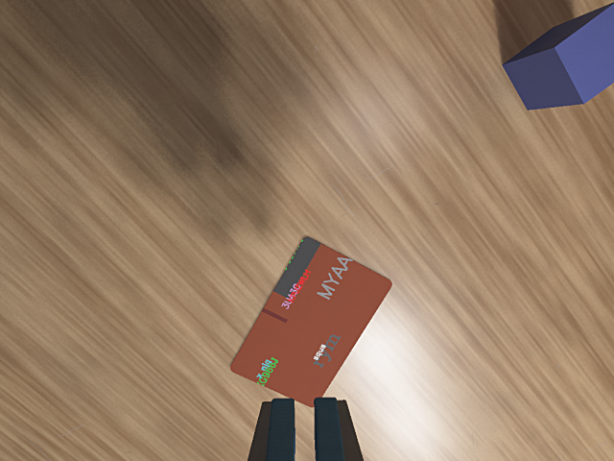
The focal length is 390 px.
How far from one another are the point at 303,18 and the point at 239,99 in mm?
46

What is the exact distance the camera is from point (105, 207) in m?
0.19

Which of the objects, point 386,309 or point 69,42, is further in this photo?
point 386,309

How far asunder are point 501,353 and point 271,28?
0.684ft

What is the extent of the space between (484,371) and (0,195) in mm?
267

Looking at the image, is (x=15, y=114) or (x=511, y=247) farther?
(x=511, y=247)

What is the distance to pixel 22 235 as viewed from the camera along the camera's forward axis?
192mm

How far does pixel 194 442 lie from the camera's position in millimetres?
224

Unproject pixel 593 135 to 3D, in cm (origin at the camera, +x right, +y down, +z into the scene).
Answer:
(14.3, -4.7, 19.6)

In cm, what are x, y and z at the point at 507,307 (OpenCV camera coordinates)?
(10.9, 4.2, 21.5)

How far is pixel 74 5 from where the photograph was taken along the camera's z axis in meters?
0.17

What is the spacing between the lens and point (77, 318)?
20.3cm

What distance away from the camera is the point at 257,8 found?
0.17 m

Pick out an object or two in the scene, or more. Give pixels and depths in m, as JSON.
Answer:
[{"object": "block", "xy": [566, 62], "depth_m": 0.151}, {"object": "card", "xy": [310, 323], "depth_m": 0.210}]

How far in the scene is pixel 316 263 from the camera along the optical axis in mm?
203

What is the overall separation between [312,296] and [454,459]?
13.7cm

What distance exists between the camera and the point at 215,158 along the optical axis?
189 millimetres

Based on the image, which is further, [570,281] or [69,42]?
[570,281]
